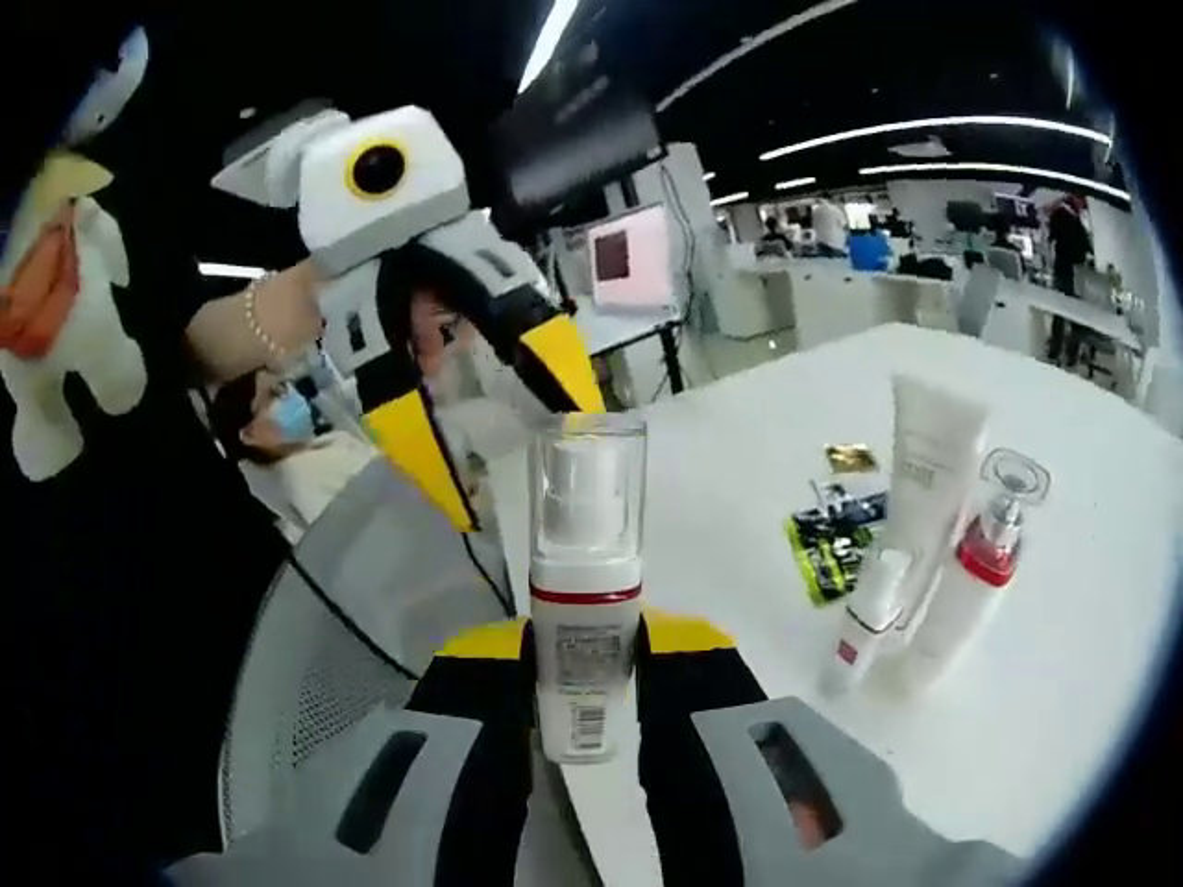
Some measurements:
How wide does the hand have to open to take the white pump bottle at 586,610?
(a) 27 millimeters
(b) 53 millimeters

a

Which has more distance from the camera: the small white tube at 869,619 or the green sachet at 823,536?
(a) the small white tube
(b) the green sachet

b

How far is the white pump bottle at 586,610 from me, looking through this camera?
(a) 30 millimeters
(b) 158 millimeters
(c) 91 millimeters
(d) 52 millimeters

c

